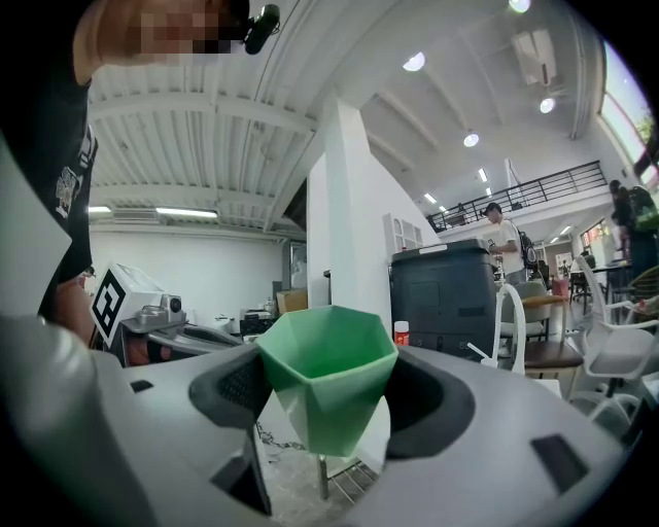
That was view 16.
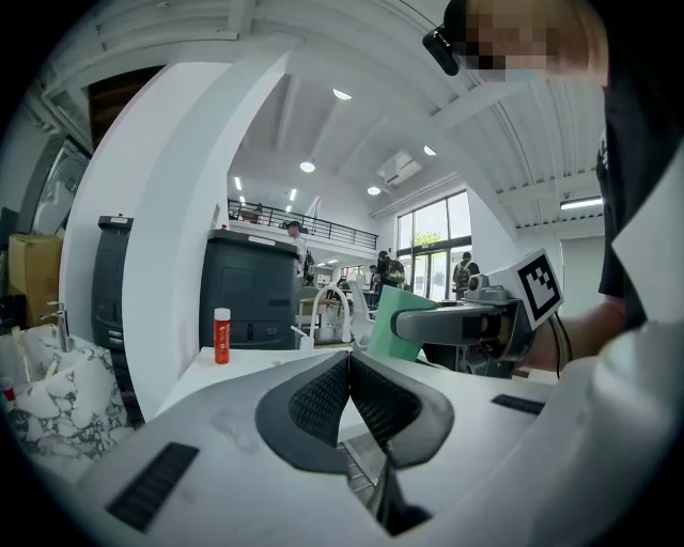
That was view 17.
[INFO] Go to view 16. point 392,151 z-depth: 3.97 metres.
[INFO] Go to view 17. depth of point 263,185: 5.04 metres.
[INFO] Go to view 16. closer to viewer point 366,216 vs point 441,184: Point 366,216.
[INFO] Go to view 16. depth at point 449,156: 3.77 metres.
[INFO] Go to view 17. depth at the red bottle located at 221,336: 0.48 metres.
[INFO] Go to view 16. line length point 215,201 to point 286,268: 1.68 metres.
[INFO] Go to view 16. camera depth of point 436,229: 5.23 metres.
